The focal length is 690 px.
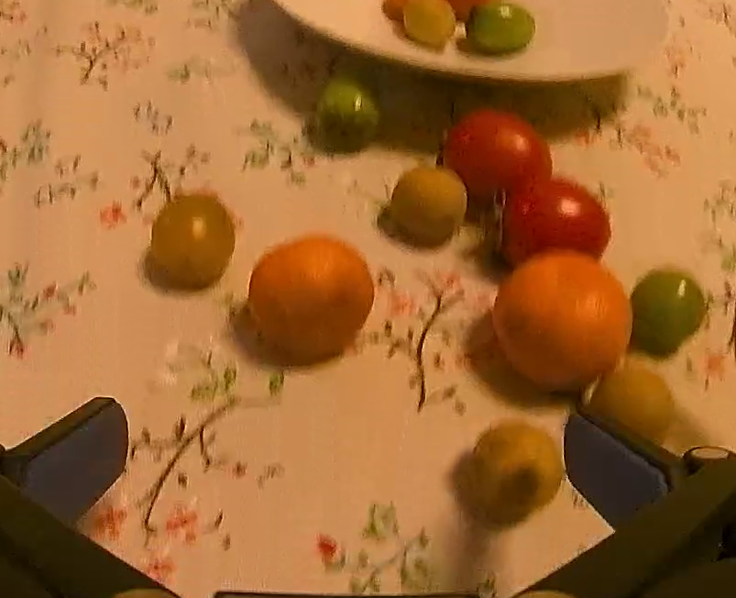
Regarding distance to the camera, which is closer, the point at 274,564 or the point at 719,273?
the point at 274,564

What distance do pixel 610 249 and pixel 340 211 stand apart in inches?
4.04

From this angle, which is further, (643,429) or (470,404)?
(470,404)

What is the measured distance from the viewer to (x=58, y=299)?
0.702 feet

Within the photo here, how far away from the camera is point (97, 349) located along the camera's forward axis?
0.668 ft

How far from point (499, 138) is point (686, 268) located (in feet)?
0.290

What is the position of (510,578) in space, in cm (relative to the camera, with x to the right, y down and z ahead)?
(3.8, 7.5, 17.1)

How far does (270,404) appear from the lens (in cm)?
20.0

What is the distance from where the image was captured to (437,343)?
0.716 feet

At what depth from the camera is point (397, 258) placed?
24.0cm

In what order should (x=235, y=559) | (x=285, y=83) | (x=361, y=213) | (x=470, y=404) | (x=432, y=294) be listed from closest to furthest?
(x=235, y=559) → (x=470, y=404) → (x=432, y=294) → (x=361, y=213) → (x=285, y=83)

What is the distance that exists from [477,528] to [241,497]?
0.214 ft

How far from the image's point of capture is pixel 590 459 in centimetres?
12.1

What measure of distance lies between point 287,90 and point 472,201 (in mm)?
103

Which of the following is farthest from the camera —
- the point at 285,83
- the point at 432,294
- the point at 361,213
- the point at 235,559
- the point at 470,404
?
the point at 285,83

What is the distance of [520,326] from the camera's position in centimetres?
19.3

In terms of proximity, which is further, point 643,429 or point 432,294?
point 432,294

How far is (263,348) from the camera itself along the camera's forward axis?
21.1 centimetres

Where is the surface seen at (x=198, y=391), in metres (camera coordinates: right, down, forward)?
(-0.051, 0.028, 0.200)

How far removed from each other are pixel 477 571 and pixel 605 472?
0.236ft

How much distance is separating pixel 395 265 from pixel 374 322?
26 millimetres

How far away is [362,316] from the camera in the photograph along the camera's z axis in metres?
0.202

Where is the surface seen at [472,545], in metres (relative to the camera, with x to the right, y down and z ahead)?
(0.028, 0.067, 0.176)
